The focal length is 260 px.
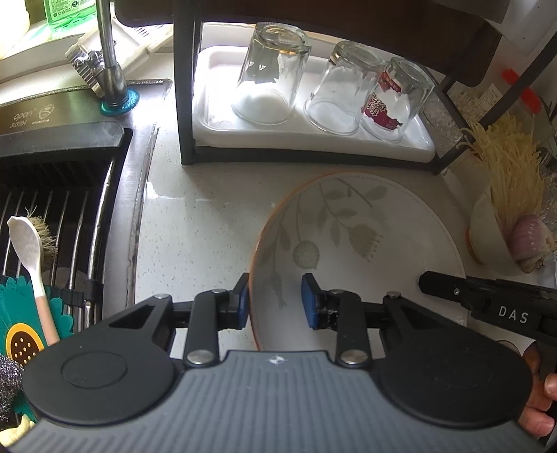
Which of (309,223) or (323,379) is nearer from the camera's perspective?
(323,379)

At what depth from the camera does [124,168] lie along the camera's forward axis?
18.9 cm

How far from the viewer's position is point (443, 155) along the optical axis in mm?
262

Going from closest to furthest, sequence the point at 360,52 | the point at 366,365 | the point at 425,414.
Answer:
1. the point at 425,414
2. the point at 366,365
3. the point at 360,52

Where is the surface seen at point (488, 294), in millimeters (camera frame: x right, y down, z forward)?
(141, 51, 126)

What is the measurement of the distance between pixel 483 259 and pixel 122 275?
0.34 m

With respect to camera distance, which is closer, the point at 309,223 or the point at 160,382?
the point at 160,382

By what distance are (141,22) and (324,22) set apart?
162mm

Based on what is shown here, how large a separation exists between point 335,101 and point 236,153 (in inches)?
4.94

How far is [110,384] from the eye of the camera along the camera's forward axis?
1.63 inches

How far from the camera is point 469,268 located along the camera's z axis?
23.8 cm

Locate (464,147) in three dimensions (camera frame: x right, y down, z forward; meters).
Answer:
(0.208, -0.079, 0.229)

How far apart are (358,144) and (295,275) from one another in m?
0.14

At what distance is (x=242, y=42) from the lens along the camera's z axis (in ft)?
0.88

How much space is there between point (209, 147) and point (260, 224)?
7.5 centimetres

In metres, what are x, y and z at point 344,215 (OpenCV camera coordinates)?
(0.052, -0.002, 0.198)

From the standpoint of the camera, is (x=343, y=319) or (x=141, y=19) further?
(x=141, y=19)

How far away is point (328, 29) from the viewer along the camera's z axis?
185mm

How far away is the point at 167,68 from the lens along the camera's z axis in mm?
251

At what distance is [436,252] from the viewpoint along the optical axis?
192mm

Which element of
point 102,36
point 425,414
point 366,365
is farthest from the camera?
point 102,36

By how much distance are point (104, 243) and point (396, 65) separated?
308mm

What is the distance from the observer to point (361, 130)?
0.26 meters
